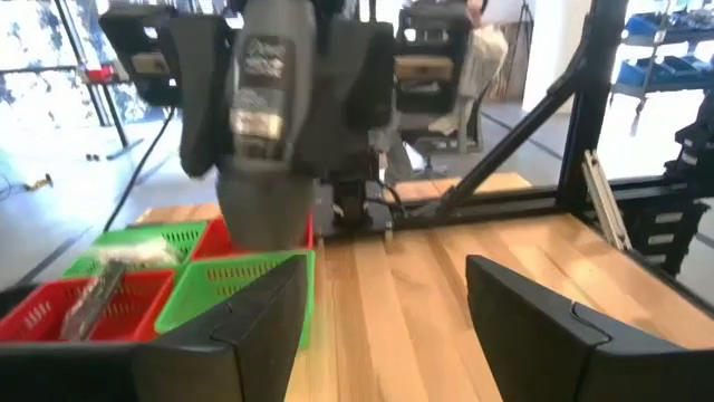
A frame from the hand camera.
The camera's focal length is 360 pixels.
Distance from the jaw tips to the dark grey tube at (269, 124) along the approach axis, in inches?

About 2.1in along the axis.

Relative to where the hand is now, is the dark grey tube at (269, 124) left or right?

Left, that's it.

